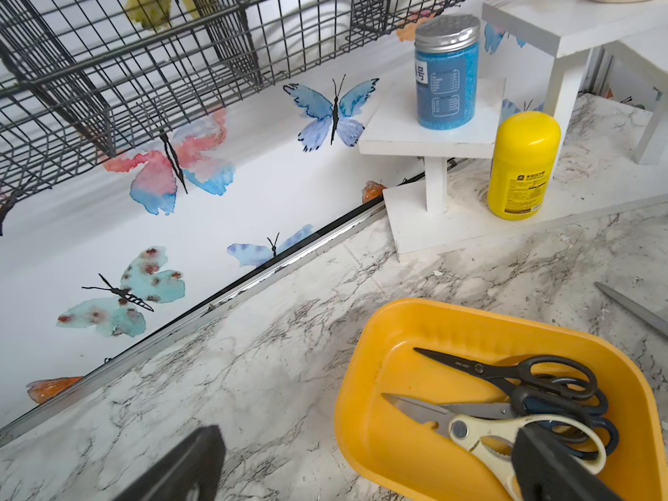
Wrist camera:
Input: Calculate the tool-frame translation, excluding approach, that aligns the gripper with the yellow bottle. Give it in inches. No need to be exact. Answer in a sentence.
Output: The sideways and vertical offset from the gripper's axis to the yellow bottle is 7 inches right and 2 inches up.
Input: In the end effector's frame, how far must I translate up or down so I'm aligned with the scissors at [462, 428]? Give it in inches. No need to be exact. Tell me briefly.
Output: Move 7 inches down.
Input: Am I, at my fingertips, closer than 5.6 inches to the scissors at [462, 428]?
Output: No
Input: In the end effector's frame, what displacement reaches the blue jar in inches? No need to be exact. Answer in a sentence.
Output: The TCP reaches the blue jar after a tool-frame translation of 3 inches right, 5 inches up and 11 inches forward.
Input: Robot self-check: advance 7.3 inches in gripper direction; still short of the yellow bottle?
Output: Yes
